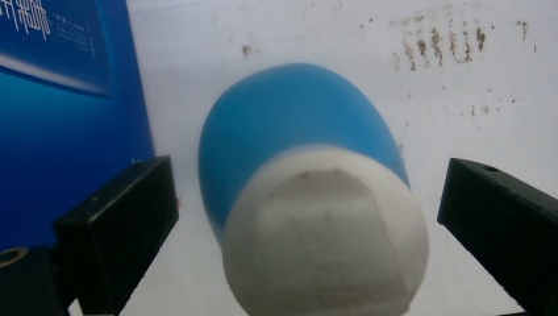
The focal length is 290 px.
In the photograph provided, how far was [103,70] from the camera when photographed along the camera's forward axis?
6.79 inches

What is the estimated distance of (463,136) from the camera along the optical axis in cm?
22.9

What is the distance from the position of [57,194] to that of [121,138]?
0.063m

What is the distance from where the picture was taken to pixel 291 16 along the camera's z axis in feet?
0.710

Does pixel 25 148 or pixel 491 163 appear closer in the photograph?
pixel 25 148

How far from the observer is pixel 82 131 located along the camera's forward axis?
0.149 metres

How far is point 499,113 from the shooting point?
0.745ft

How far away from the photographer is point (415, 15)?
0.709ft

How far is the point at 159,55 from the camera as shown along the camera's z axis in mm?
220

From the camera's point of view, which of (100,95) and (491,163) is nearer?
(100,95)

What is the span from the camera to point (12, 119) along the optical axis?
0.110 metres

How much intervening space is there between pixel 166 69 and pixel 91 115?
0.081 metres

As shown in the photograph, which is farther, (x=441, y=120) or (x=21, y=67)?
(x=441, y=120)

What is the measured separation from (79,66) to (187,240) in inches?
6.00

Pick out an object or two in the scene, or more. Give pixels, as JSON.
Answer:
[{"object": "bottle", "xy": [303, 217]}]

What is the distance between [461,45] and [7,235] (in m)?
0.291

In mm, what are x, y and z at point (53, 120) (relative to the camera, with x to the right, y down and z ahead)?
(-104, -17, 131)

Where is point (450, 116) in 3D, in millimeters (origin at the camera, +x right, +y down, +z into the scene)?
(137, -33, 227)
